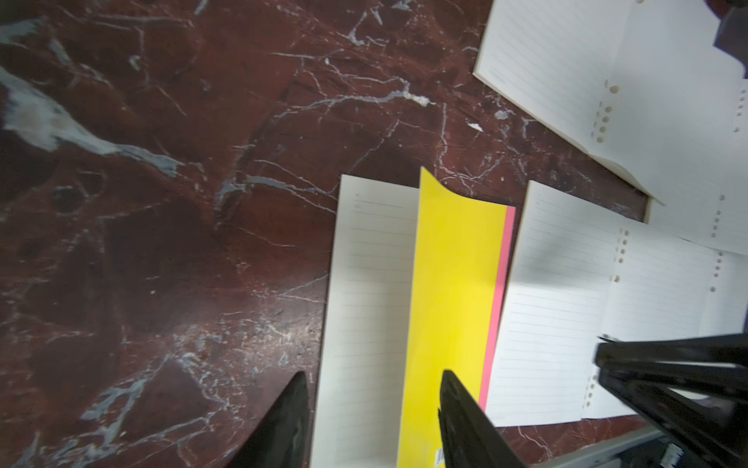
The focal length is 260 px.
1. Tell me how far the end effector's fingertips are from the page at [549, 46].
27.8 centimetres.
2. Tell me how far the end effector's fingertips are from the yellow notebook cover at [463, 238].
13.9 centimetres.
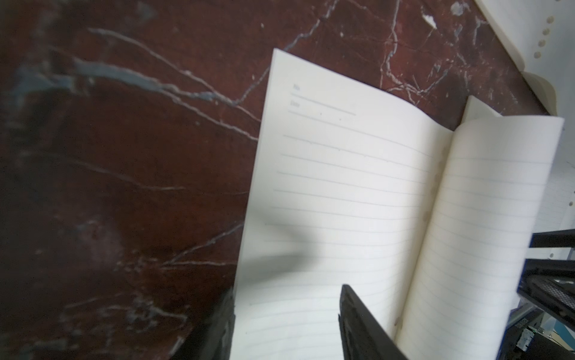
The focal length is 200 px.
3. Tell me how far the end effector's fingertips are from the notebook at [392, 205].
8.7 centimetres.
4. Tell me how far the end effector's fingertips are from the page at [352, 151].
7.6 centimetres.
